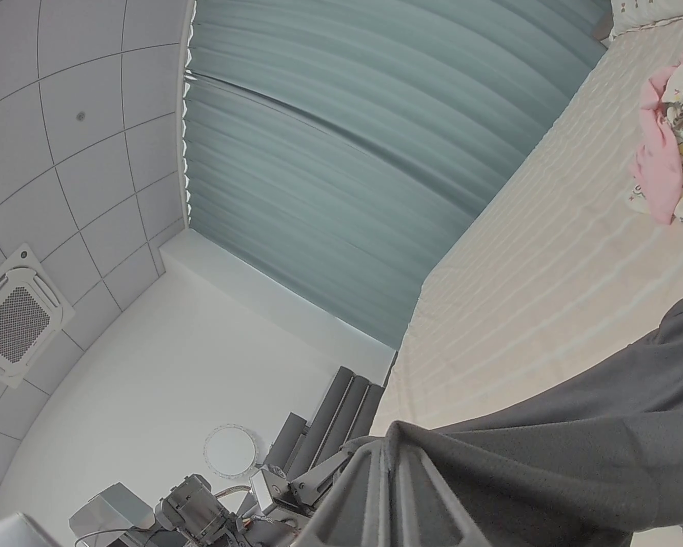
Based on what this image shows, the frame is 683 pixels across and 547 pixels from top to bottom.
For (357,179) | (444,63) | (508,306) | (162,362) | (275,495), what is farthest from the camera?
(162,362)

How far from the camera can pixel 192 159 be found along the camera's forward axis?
240.2 centimetres

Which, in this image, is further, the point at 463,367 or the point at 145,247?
the point at 145,247

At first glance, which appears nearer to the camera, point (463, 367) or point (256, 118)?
point (463, 367)

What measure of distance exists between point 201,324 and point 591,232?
3117mm

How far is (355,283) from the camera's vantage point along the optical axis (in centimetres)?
246.4

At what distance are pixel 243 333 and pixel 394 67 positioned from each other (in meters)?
2.652

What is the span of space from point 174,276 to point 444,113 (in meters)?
3.149

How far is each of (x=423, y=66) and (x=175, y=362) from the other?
3.128 metres

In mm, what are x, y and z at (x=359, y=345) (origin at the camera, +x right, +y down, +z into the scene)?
(183, 756, 2729)

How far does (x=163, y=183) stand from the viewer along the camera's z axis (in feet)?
7.914

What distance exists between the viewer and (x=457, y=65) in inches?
45.50

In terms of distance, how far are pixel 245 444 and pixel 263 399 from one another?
0.457 m

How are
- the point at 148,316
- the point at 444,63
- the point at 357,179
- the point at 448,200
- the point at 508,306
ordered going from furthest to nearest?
the point at 148,316 → the point at 357,179 → the point at 448,200 → the point at 444,63 → the point at 508,306

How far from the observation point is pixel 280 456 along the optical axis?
6.289ft

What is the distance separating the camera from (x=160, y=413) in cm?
208.0

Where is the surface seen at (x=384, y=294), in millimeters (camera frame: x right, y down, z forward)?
(392, 192, 2393)

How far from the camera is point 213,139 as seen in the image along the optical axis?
2.161m

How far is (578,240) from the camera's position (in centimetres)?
40.7

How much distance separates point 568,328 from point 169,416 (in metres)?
2.933

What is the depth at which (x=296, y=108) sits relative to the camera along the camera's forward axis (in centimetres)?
171.4

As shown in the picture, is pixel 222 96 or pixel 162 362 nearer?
pixel 222 96

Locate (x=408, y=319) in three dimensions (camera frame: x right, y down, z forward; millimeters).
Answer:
(636, 435, 2455)
